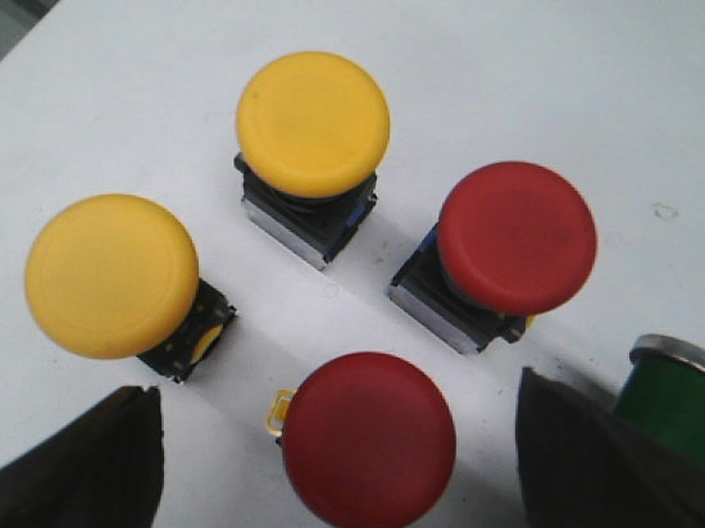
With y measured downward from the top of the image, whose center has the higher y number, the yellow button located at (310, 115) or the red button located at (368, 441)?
the red button
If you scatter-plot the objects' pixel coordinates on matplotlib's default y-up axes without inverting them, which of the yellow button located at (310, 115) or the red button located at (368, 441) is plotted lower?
the yellow button
